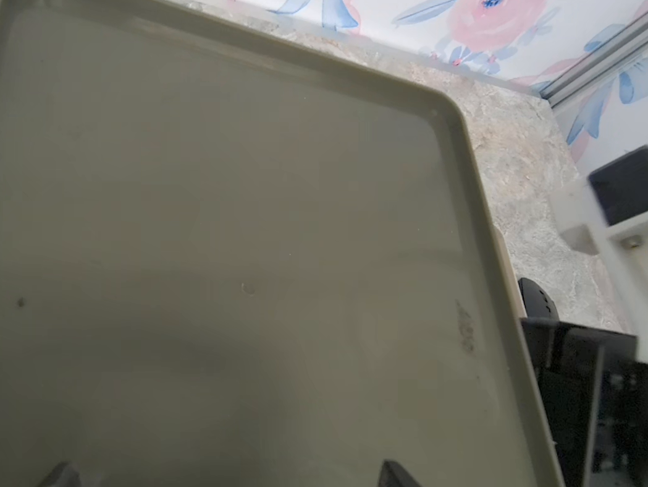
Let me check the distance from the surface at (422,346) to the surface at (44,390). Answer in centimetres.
12.5
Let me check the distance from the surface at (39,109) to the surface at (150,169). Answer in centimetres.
3.7
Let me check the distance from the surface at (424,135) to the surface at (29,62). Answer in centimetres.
16.4
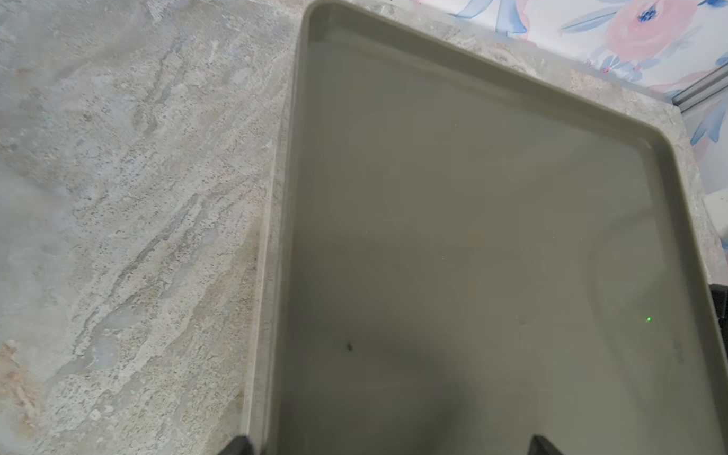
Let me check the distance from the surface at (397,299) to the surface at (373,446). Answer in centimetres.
4.1
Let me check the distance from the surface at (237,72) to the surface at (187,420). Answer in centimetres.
27.6
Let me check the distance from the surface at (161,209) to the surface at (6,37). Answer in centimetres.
16.0
